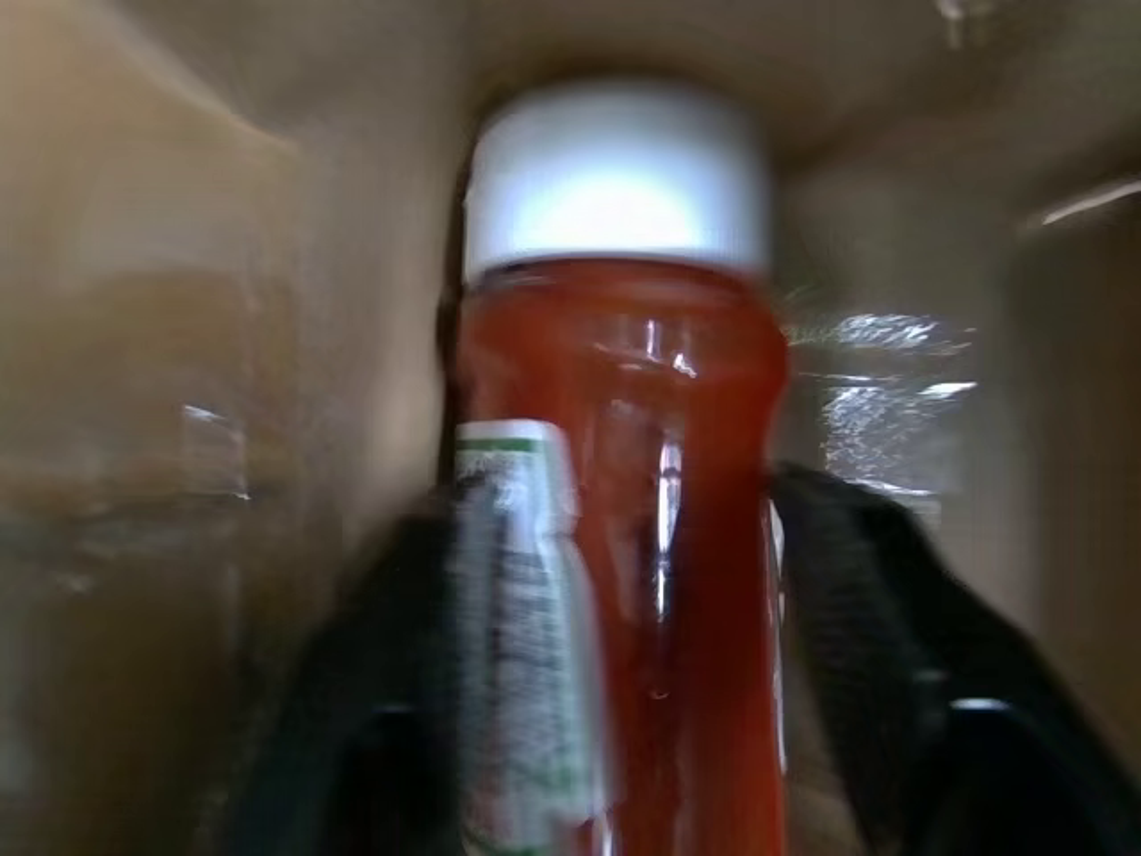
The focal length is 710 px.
**Find a red bottle. Give the pixel, then the depth in inches.**
<615, 537>, 4 inches

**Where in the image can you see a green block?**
No green block in view, so I can't say.

**If I'm looking through this camera, how far away is the white cap? No need to be exact.**
It's roughly 4 inches from the lens.

